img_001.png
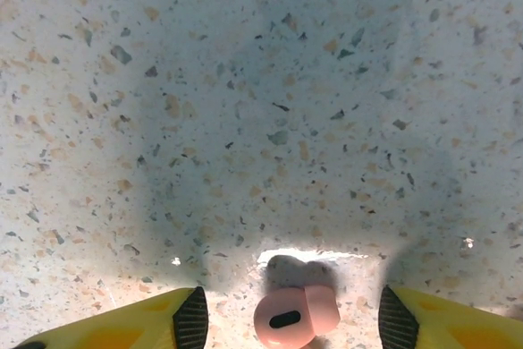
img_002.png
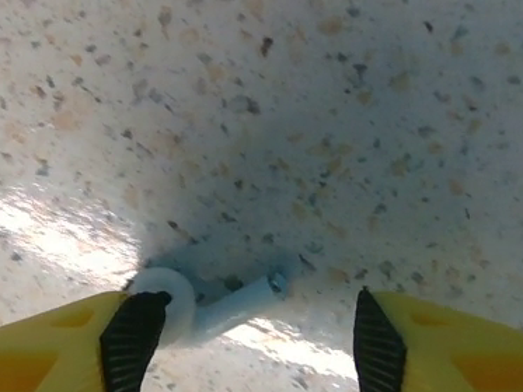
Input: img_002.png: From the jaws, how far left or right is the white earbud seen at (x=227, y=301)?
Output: 0.4cm to the left.
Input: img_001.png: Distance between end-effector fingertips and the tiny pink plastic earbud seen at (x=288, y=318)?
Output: 0.7cm.
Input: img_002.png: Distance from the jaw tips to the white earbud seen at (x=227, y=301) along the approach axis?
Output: 1.4cm.
